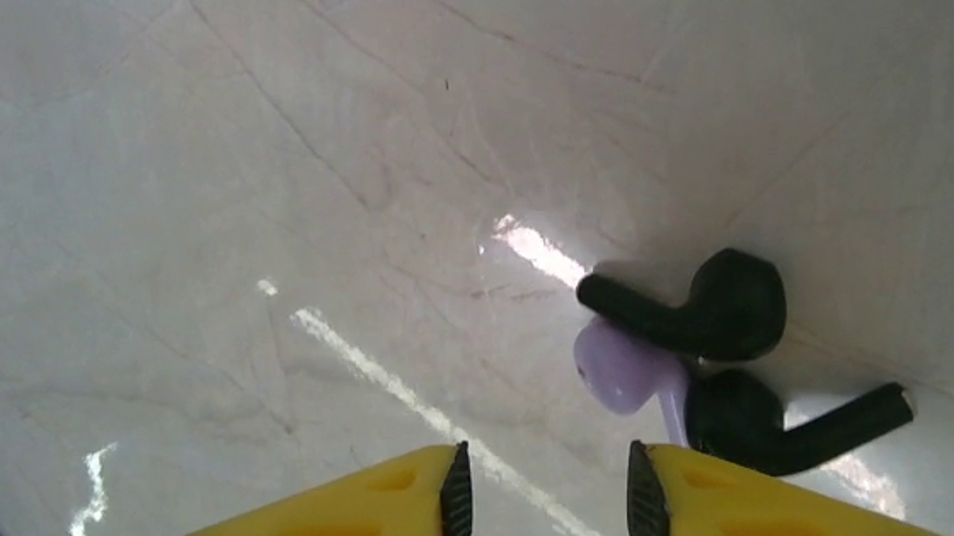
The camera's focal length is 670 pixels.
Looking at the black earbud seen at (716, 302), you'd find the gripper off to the left in this shot.
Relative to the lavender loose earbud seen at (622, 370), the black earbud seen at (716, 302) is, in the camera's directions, 1.2 cm to the right, 1.2 cm up and 1.3 cm back.
